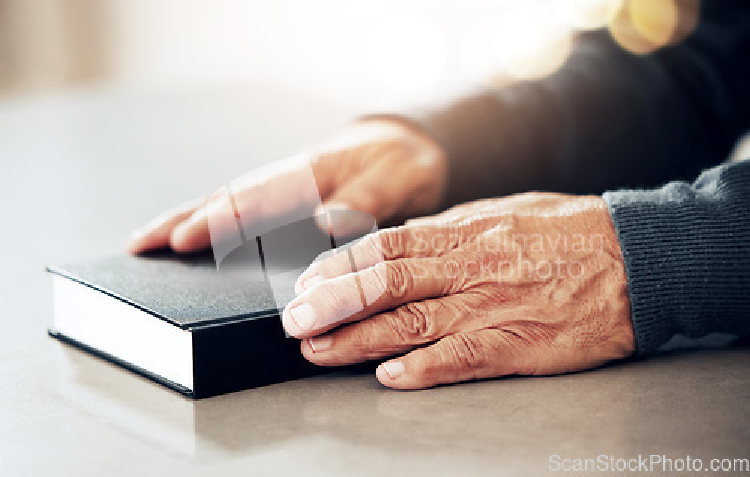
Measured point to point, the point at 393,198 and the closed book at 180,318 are 28.6 cm apart.
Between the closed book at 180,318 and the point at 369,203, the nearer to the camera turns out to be the closed book at 180,318.
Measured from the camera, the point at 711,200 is 70.0 cm away.
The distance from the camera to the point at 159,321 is 64.6 cm.
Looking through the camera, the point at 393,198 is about 88.9 cm away.
